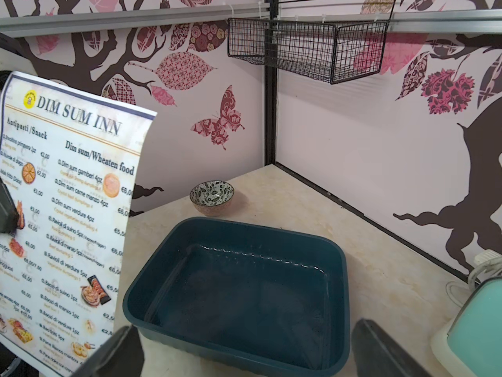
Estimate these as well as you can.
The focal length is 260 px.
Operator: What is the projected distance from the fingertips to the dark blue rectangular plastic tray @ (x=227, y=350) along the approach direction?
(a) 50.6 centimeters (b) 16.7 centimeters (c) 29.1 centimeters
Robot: (b)
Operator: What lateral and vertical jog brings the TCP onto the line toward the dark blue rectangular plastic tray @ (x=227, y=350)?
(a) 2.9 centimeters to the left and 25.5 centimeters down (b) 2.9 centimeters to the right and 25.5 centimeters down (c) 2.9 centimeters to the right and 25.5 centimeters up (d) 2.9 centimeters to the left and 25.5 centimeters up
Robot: (a)
